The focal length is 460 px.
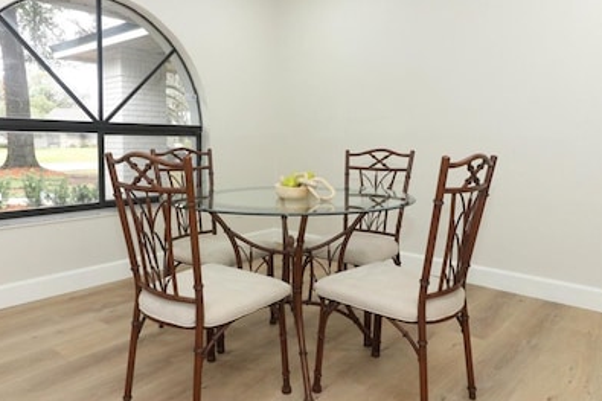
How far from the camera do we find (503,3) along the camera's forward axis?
2.93m

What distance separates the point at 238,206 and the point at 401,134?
75.5 inches

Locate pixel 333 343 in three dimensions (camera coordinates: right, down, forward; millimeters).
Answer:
(151, 693, 2271)

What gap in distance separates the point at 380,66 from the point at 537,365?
2329mm

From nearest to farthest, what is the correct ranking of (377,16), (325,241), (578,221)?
(325,241) < (578,221) < (377,16)

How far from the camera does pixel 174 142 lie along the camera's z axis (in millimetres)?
3619

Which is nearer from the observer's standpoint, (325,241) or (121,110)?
(325,241)

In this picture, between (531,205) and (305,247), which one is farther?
(531,205)

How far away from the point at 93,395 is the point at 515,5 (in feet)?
10.3

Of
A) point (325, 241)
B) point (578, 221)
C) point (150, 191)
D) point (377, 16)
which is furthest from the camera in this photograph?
point (377, 16)

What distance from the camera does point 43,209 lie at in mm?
2840

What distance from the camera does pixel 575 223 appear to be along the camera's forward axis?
2818 millimetres

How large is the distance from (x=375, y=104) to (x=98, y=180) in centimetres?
215

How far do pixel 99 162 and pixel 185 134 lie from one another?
2.50 ft

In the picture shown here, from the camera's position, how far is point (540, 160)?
9.51ft

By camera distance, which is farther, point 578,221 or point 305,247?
point 578,221

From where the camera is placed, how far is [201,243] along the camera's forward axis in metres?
2.36

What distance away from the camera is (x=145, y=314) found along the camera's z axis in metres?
1.63

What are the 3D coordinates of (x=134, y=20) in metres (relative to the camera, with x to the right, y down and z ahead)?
(-1.22, -1.32, 3.21)

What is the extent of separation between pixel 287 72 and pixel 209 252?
236 cm

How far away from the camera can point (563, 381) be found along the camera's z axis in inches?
76.6

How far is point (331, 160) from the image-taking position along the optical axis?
3903mm

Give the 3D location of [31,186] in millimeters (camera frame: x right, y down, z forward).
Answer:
(-1705, -91, 2806)
